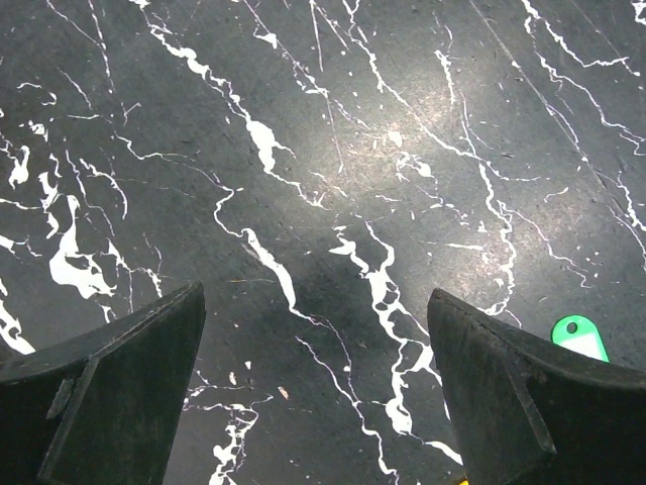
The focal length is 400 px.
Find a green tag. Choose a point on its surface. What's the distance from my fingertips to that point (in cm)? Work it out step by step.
Where the fingertips would meet: at (310, 295), depth ≈ 14.9 cm
Green tag: at (575, 332), depth ≈ 20.1 cm
Forward = object depth - fingertip depth = 20.1 - 14.9 = 5.2 cm
Right of the fingertips ≈ 13.5 cm
Down from the fingertips ≈ 2.6 cm
Total distance = sqrt(forward^2 + right^2 + down^2) = sqrt(5.2^2 + 13.5^2 + 2.6^2) = 14.7 cm
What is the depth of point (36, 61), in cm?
21.1
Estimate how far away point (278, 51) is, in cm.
20.4
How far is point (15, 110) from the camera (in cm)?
21.4
